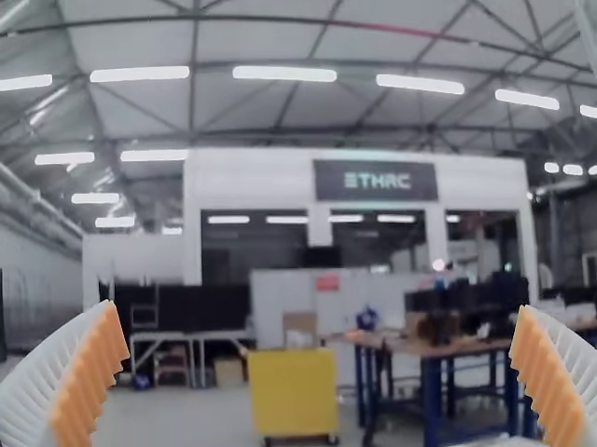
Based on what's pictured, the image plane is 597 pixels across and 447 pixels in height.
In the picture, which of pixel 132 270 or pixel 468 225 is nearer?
pixel 468 225

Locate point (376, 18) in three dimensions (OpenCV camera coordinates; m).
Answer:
(0.515, -2.026, 4.456)

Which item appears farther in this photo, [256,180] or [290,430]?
[256,180]

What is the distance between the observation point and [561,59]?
4.923 meters

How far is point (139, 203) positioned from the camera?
8.201m

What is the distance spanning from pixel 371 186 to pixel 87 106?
382.8cm

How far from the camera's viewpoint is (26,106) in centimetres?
510.6

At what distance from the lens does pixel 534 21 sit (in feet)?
14.044

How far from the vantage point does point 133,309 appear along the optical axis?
6880 mm

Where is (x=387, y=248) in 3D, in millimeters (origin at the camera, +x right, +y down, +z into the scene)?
(896, 209, 6997)

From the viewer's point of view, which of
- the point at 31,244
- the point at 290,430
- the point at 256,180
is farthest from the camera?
the point at 31,244

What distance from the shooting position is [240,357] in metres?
6.938

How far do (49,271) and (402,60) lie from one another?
6.765 metres

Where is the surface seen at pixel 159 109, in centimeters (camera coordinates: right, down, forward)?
(-201.7, -153.2, 595.1)

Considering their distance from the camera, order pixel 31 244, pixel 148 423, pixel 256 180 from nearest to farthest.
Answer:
pixel 148 423, pixel 256 180, pixel 31 244

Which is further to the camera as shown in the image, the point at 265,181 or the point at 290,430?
the point at 265,181

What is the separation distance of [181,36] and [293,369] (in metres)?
3.206

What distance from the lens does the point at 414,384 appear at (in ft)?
19.002

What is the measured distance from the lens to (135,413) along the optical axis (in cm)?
489.9

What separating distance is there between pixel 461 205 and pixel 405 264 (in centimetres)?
111.5

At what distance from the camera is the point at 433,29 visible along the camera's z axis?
4629mm

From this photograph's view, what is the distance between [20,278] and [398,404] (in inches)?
244.17

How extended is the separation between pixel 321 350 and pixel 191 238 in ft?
11.270
